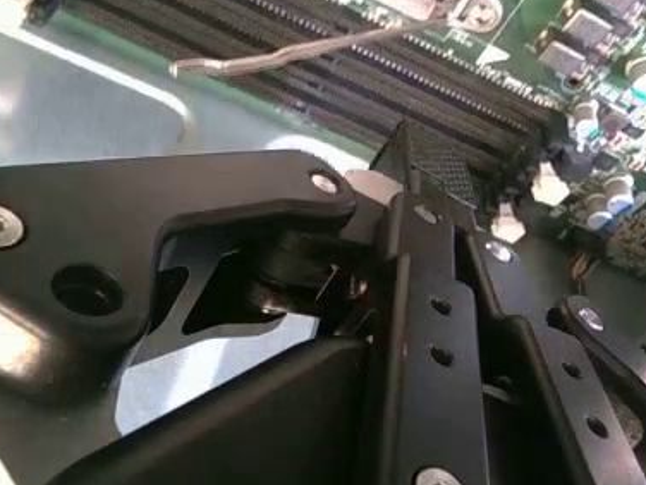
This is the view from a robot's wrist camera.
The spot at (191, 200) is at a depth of 94 millimetres.
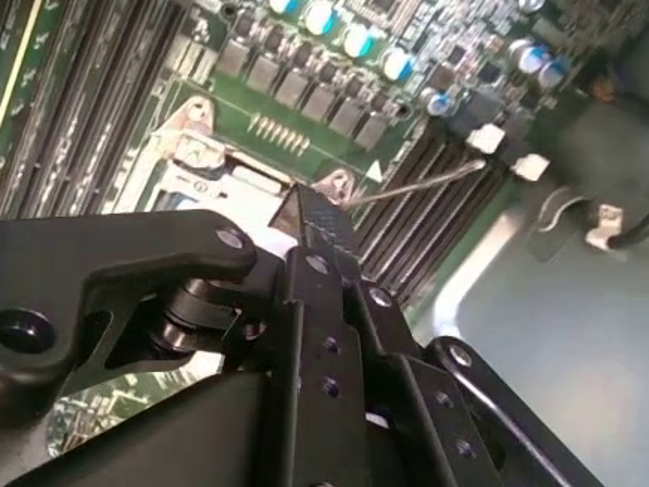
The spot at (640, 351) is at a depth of 163 millimetres.
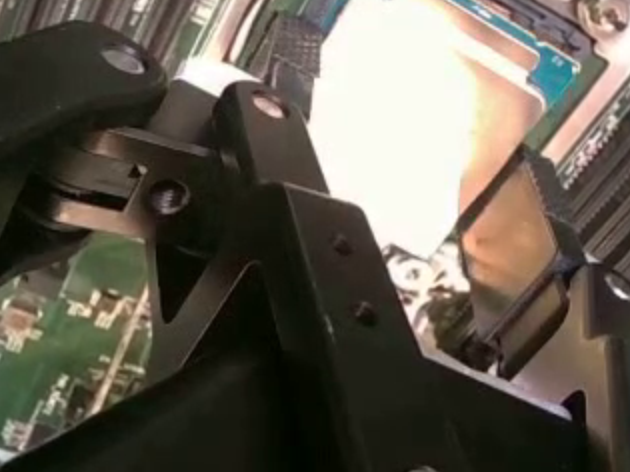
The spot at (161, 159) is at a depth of 105 millimetres.
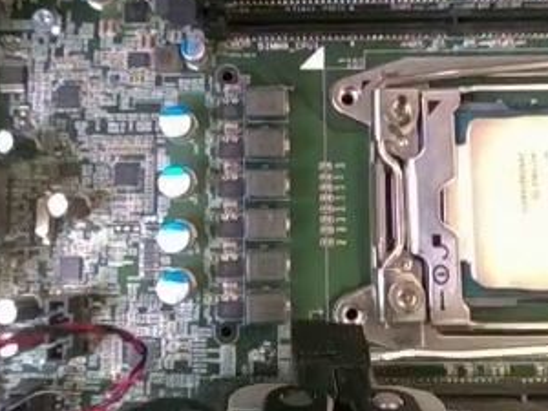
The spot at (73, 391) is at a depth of 188 millimetres.
